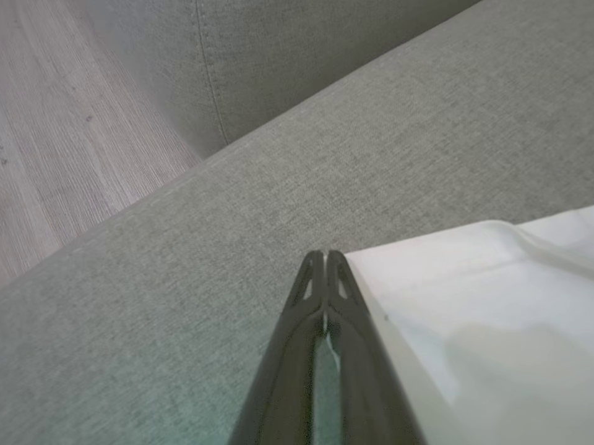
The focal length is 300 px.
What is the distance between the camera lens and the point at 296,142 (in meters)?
0.144

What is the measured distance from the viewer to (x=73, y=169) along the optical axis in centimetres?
52.3

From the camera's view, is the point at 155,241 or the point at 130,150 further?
the point at 130,150

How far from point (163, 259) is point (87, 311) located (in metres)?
0.035

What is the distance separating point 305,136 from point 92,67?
612 mm

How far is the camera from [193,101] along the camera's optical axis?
248 millimetres

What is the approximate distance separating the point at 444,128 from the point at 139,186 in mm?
489

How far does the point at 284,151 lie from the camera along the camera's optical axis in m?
0.143

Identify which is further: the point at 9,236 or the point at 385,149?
the point at 9,236

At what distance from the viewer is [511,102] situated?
0.463 ft

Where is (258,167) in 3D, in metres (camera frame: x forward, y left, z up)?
(0.141, 0.017, 0.025)

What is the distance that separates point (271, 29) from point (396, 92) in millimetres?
112

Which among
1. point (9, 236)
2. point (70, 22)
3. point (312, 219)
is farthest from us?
point (70, 22)

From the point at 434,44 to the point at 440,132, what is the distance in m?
0.050

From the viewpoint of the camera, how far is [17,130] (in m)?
0.547

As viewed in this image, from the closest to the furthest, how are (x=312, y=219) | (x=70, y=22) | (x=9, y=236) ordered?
(x=312, y=219) < (x=9, y=236) < (x=70, y=22)

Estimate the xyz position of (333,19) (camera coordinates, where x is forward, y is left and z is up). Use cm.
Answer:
(21.6, -2.6, 14.5)

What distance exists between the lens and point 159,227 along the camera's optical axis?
0.136 m

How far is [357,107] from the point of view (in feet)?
0.476

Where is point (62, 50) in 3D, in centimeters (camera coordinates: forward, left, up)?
(58.3, 43.1, 31.8)

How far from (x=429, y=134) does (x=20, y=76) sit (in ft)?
2.448

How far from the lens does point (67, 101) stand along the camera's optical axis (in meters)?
0.555

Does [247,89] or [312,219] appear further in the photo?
[247,89]
